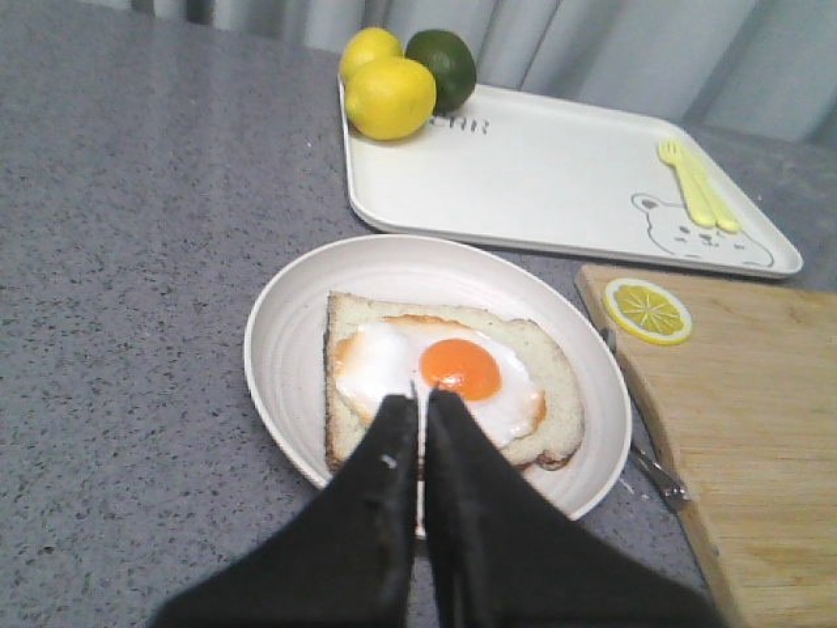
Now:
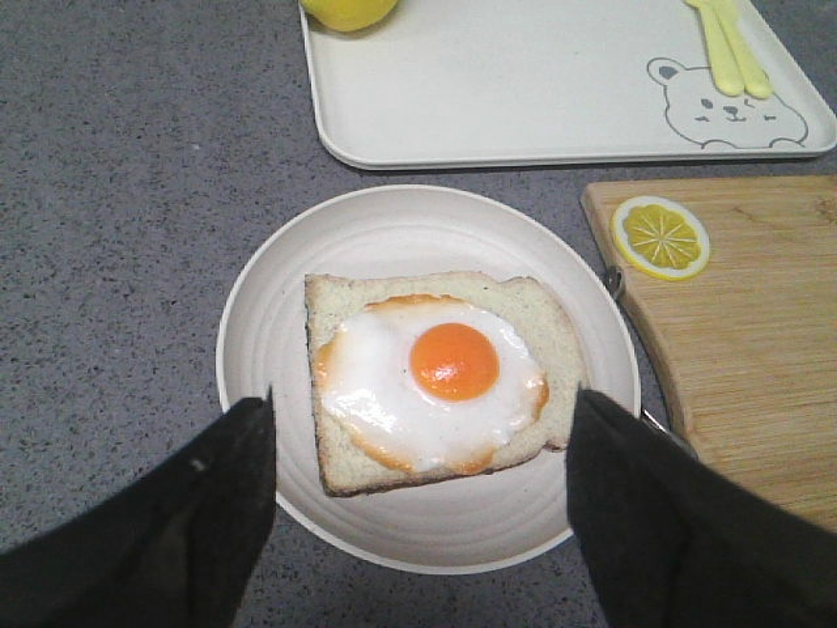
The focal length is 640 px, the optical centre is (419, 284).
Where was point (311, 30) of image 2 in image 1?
[350, 134]
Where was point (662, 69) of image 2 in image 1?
[644, 202]
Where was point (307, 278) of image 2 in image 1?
[331, 293]
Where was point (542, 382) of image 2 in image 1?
[540, 400]
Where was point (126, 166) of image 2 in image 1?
[179, 203]
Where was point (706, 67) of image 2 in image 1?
[683, 205]
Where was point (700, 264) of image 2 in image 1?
[683, 335]
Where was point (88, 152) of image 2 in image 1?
[148, 188]
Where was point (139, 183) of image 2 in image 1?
[188, 216]
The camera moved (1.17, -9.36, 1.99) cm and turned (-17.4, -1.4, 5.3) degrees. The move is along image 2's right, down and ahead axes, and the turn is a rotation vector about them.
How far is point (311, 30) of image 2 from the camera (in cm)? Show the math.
In image 1: (350, 134)
Lens distortion: small
Corrected for the turn = (350, 134) rotated by (17.4, 1.4, -5.3) degrees = (333, -86)
Shift in y = -86 - 30 = -116 px
Pixels from centre = -86 - 284 = -370 px
Depth = (focal length * move down - pixels from centre * move ahead) / shift = (640 * (-9.36) - (-370) * 1.99) / (-116) = (-5990.4 - (-736.3)) / (-116) = -5254.1 / (-116) = 45.3 cm
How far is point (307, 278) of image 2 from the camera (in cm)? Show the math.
In image 1: (331, 293)
Lens distortion: small
Corrected for the turn = (331, 293) rotated by (17.4, 1.4, -5.3) degrees = (336, 102)
Shift in y = 102 - 278 = -176 px
Pixels from centre = 102 - 284 = -182 px
Depth = (focal length * move down - pixels from centre * move ahead) / shift = (640 * (-9.36) - (-182) * 1.99) / (-176) = (-5990.4 - (-362.18)) / (-176) = -5628.22 / (-176) = 32.0 cm
